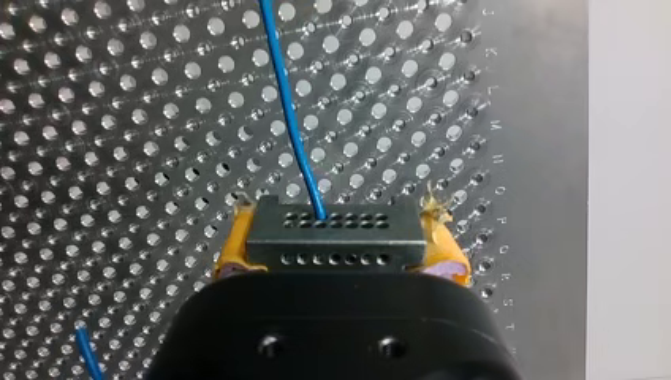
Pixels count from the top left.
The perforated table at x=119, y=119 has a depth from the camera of 0.285 meters.
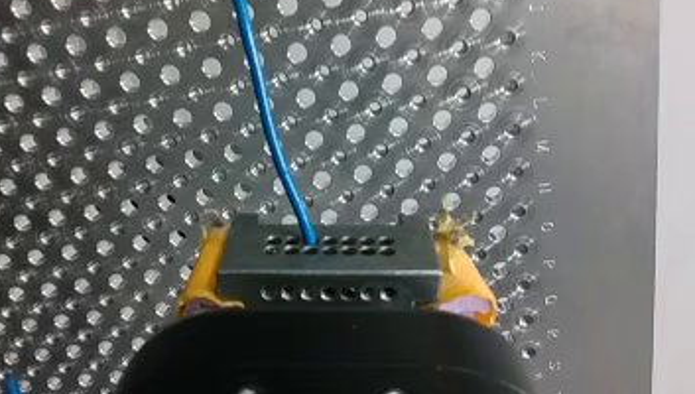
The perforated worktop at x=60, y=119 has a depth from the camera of 0.283 meters.
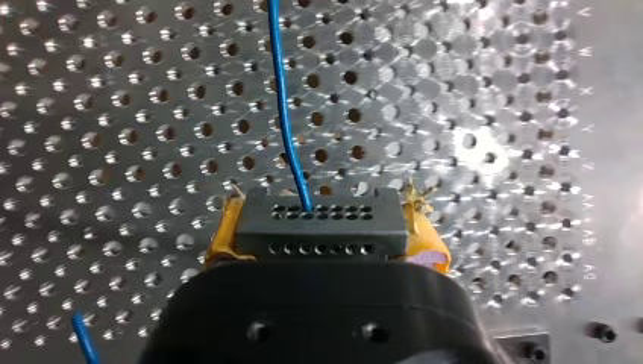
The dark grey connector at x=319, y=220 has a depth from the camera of 0.115 meters.
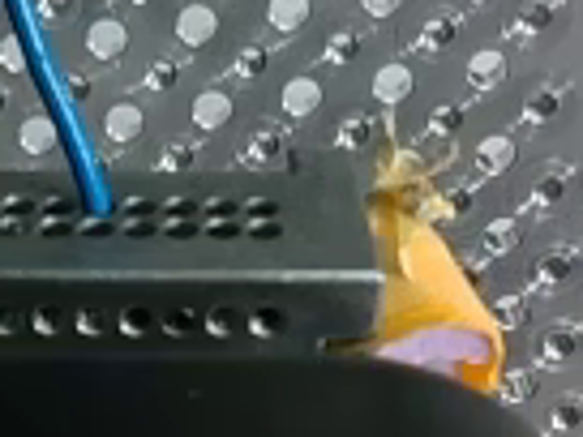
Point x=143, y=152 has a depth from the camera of 0.289 meters.
